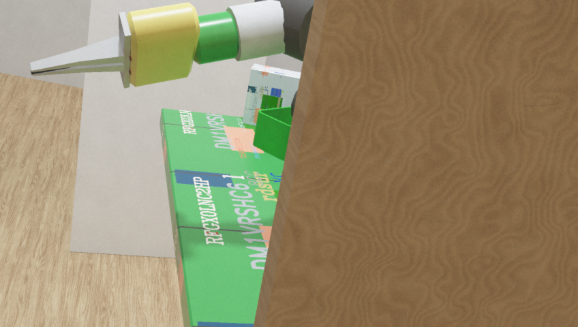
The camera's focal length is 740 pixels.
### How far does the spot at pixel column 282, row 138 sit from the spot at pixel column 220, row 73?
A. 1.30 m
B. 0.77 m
A

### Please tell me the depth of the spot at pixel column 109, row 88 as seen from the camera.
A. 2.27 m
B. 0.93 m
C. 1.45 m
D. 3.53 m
A

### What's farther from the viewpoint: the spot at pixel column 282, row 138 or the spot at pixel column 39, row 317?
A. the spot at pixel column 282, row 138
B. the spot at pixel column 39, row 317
B

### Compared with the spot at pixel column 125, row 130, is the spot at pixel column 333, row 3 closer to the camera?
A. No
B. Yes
B

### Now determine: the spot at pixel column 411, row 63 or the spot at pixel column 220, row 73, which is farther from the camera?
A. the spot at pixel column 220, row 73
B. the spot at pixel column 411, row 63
A

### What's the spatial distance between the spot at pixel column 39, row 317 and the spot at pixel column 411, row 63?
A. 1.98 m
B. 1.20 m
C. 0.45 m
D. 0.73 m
A

